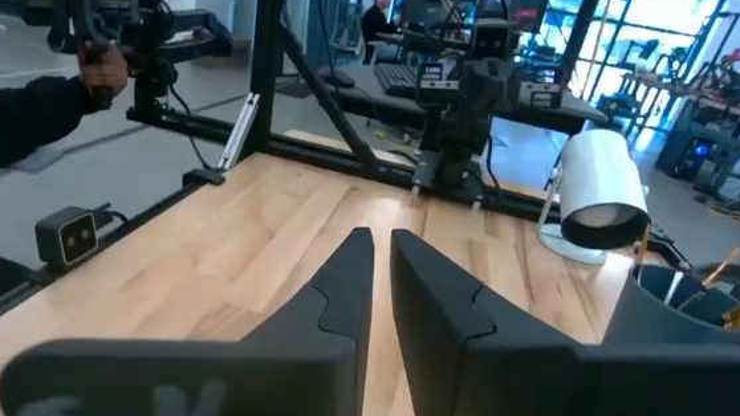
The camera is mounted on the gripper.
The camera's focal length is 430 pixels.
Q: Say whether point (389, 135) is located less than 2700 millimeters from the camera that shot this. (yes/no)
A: Yes
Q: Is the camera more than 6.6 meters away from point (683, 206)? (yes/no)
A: No
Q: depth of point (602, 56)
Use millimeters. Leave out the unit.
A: 4664
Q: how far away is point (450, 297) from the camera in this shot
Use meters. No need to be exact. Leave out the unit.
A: 0.07
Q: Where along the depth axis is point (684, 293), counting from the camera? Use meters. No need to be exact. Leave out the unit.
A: 0.39
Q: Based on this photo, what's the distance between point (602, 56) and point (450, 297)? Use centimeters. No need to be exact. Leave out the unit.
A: 545
